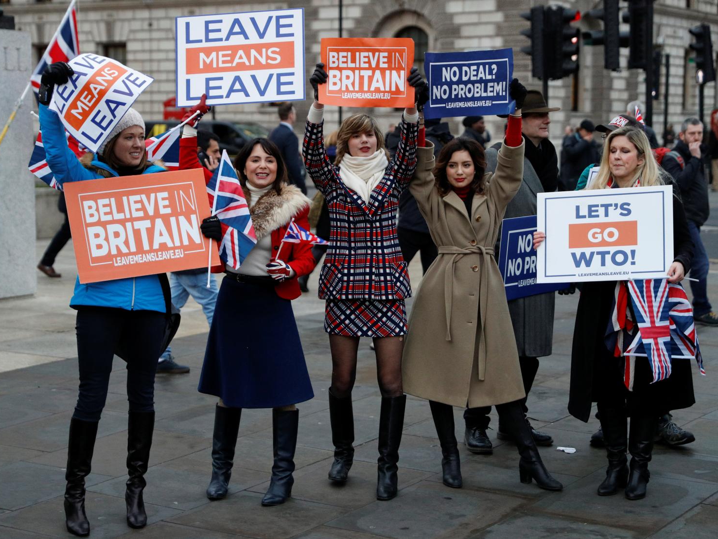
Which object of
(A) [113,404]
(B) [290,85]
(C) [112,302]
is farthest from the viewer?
(A) [113,404]

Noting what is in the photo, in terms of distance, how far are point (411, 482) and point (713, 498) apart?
4.65ft

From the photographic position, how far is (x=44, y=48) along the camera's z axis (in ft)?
141

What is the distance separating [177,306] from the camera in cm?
784

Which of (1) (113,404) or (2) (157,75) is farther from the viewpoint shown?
(2) (157,75)

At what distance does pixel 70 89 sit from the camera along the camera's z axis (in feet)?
15.0

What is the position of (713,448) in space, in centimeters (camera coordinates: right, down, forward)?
(192, 97, 571)

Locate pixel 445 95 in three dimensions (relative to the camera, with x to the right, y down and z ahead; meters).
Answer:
(0.45, -0.91, 5.51)

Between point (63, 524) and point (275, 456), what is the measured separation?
0.99 meters

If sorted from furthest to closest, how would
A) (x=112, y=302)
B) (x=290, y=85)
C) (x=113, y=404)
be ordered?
1. (x=113, y=404)
2. (x=290, y=85)
3. (x=112, y=302)

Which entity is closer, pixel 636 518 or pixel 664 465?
pixel 636 518

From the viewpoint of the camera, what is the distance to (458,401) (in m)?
5.04

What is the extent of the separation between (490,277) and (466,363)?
438 mm

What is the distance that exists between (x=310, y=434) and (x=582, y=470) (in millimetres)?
1554

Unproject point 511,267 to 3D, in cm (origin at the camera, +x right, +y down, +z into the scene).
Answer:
(81, -1, 557)

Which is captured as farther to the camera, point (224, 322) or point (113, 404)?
point (113, 404)

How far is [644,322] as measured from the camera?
193 inches

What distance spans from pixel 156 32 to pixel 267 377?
127ft

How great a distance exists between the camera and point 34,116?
18.3 ft

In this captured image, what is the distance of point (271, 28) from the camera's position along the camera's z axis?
5363mm

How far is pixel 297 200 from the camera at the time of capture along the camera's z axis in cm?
495

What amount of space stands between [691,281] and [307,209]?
6.38 meters

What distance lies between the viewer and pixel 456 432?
6.09 meters
